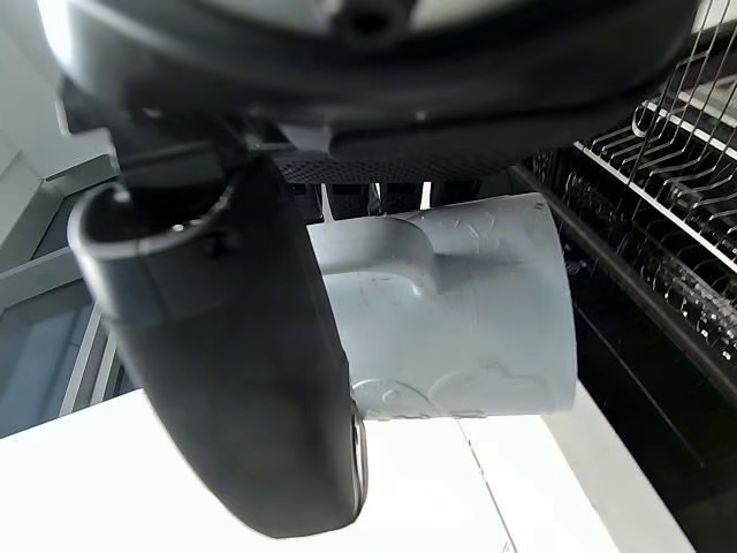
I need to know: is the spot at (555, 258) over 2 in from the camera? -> Yep.
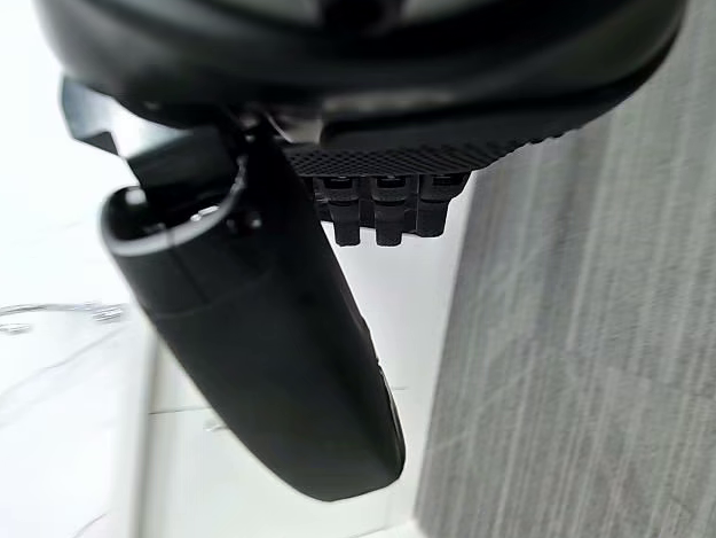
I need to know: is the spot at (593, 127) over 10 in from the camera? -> Yep.
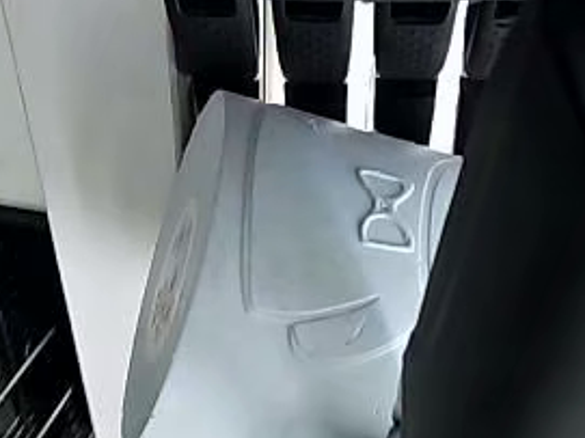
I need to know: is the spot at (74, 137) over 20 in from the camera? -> Nope.
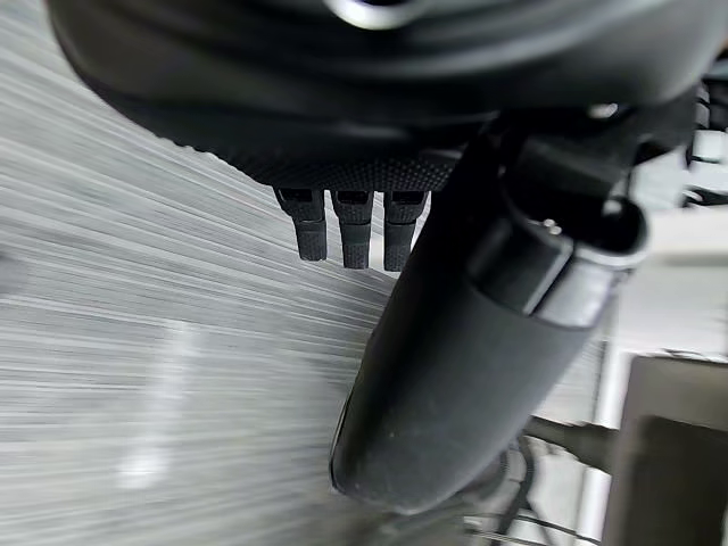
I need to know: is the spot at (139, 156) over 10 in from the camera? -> Yep.
